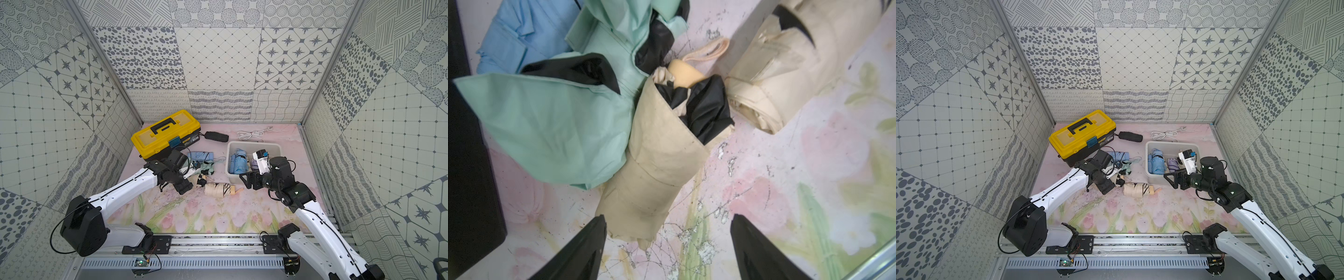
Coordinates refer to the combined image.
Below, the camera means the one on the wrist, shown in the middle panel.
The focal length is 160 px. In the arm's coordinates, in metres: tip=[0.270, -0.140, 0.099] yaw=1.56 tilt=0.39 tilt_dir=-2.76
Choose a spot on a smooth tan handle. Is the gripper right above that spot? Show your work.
Smooth tan handle: at (687, 73)
Where the gripper would land: (675, 196)
Error right in the image: about 0.008 m
Error up in the image: about 0.093 m
Image right, in the arm's axes = (cos(yaw), sin(yaw)) = (cos(1.56), sin(1.56)) = (0.011, 1.000)
Image up, in the arm's axes = (-sin(yaw), cos(yaw)) = (-1.000, 0.011)
Move = error right * image right + error up * image up = 0.008 * (0.011, 1.000) + 0.093 * (-1.000, 0.011) = (-0.093, 0.009) m
Goal = tip + move = (0.270, -0.140) + (-0.093, 0.009) = (0.177, -0.131) m
Distance to move = sqrt((-0.093)^2 + 0.009^2) = 0.093 m
Lined up (within 0.02 m)? 0.093 >= 0.02, so no
